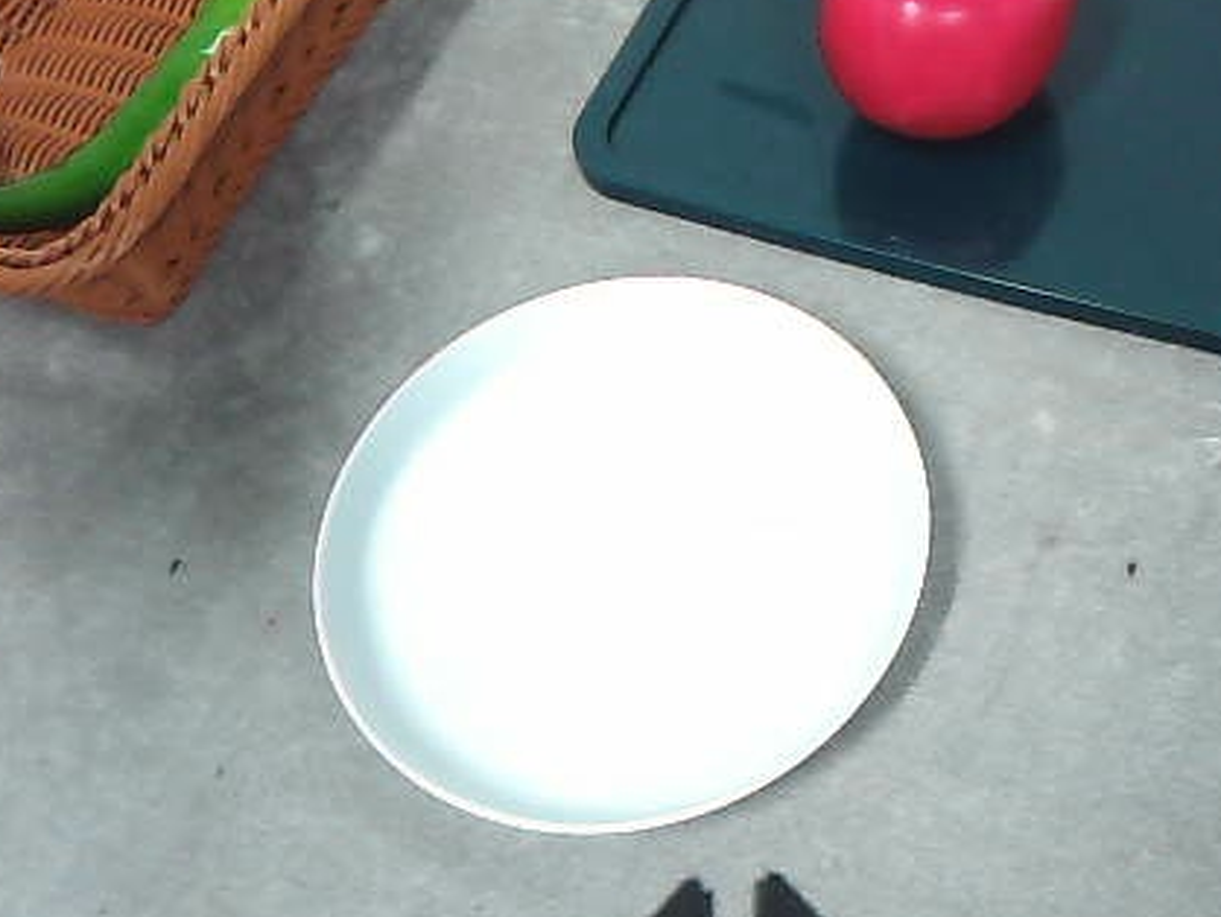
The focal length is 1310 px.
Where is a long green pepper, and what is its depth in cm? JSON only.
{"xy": [94, 156], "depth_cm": 46.8}
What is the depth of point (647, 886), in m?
0.362
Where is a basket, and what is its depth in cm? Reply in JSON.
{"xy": [94, 71], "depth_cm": 53.8}
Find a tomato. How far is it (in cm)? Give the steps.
Location: (947, 16)
Endpoints: (819, 24), (1070, 24)
Size in the image = 1070 - 819 = 251 px
Actual size: about 7.7 cm
Depth = focal length * actual size / size in the image = 1310 * 7.7 / 251 = 40.2 cm
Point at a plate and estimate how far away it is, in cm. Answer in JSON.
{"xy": [623, 553], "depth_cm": 40.4}
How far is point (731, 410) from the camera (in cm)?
41.9
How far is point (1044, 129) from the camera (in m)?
0.448
